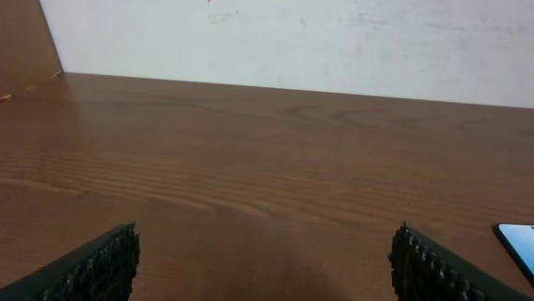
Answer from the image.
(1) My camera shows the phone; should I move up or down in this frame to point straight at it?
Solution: down
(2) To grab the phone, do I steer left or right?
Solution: right
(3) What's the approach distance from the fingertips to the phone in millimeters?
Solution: 147
